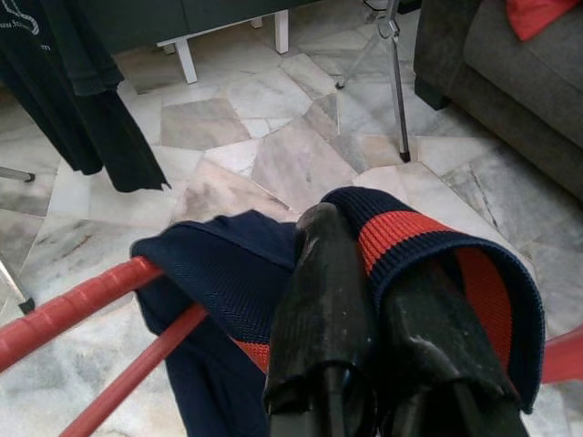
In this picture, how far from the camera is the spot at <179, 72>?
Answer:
around 1300 mm
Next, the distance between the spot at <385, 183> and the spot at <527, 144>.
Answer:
around 357 mm
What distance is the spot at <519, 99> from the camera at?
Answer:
around 864 mm
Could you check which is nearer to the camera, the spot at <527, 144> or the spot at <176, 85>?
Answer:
the spot at <527, 144>
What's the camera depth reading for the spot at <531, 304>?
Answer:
around 66 mm
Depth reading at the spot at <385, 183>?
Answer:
around 1000 mm
